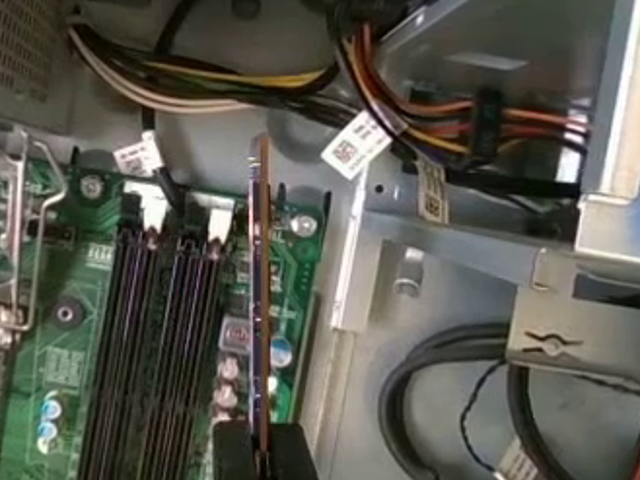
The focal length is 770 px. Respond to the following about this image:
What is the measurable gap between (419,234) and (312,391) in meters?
0.100

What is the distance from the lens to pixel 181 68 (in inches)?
9.76

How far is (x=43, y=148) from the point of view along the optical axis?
0.722 feet

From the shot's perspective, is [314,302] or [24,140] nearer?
[24,140]

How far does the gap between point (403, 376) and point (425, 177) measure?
8.0 centimetres

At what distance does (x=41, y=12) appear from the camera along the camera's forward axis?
194mm

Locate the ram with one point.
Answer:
[259,280]

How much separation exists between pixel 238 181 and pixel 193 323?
0.051m

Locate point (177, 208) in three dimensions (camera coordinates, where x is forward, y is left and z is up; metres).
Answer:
(0.246, 0.046, 0.010)

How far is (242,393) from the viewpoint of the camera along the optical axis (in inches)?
10.01

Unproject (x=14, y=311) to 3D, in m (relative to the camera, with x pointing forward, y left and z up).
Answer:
(0.238, 0.098, -0.023)

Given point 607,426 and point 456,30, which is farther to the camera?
point 607,426

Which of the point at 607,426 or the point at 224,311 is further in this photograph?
the point at 607,426

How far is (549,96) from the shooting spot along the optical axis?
9.46 inches

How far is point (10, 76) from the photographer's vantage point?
173 mm

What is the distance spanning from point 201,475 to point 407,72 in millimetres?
146

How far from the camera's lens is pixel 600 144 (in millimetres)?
117

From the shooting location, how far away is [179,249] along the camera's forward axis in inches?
9.63
